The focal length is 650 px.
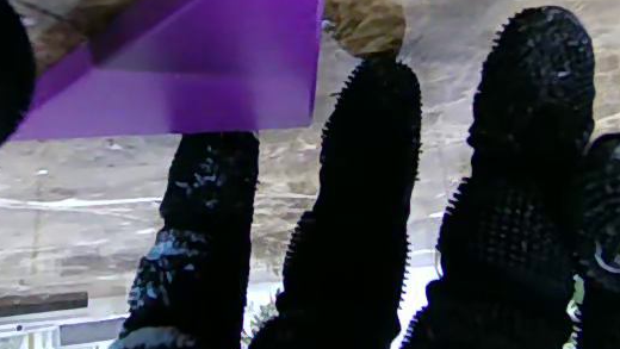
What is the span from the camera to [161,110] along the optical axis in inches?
5.06

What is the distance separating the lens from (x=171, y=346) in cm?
10.4

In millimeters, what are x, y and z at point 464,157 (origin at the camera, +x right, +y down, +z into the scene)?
(51, -7, 228)

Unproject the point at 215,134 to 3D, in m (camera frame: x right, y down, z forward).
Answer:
(-0.020, -0.008, 0.132)

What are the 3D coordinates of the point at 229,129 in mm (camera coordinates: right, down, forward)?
(-17, -10, 135)

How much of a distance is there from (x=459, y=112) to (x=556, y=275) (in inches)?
3.52

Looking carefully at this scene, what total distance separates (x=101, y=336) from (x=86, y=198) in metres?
0.231

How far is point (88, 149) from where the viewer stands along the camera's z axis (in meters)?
0.173

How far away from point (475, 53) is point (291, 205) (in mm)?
126

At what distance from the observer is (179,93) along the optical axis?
12.4cm

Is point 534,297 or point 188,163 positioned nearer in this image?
point 534,297

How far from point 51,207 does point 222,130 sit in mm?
116

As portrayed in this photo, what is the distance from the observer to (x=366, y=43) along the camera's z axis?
0.137 metres

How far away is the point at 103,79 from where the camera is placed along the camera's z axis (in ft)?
0.389

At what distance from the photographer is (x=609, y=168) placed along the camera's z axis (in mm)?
96

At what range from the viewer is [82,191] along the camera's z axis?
0.209 meters

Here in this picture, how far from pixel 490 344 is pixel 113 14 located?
0.081 meters

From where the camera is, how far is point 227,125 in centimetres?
13.4

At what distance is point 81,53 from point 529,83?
79 millimetres
